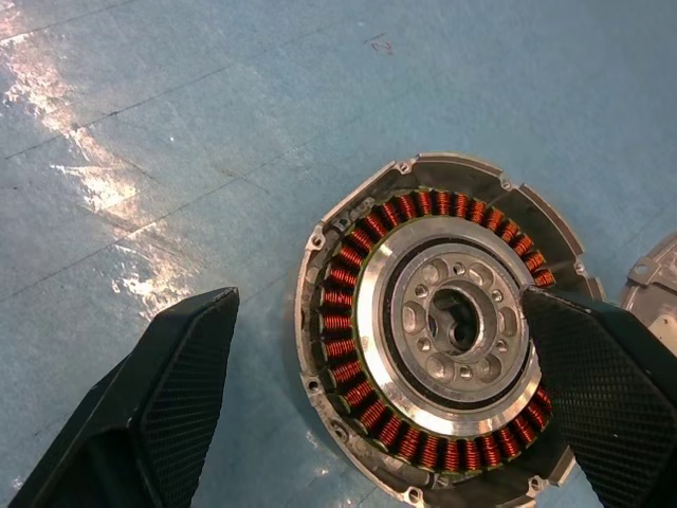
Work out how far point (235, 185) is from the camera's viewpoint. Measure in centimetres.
13.9cm from the camera.
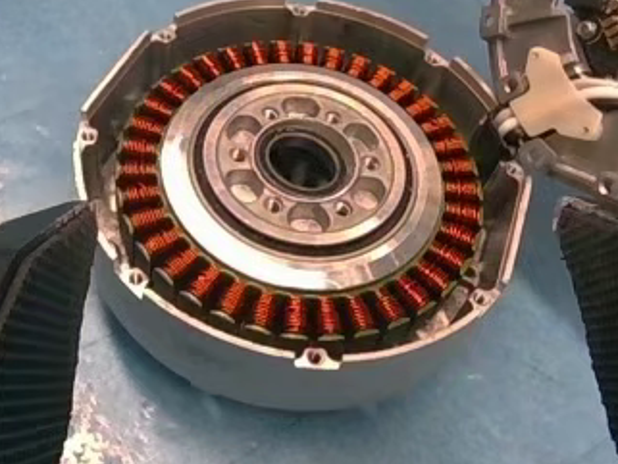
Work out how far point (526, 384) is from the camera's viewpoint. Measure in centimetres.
18.4cm from the camera.
